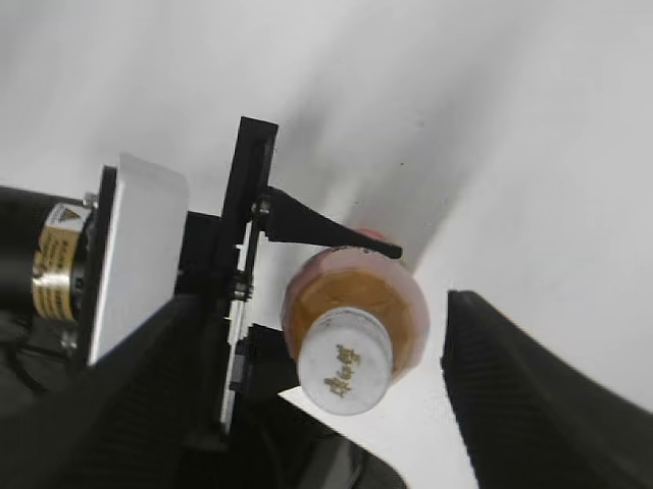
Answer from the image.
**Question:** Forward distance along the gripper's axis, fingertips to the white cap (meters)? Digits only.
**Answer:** 0.026

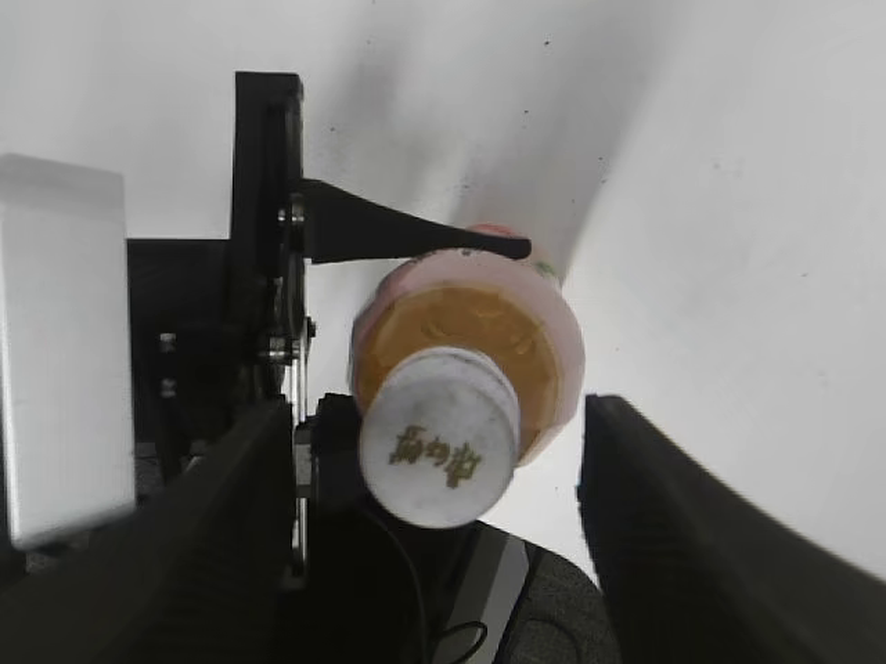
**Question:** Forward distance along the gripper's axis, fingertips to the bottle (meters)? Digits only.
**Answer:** 0.013

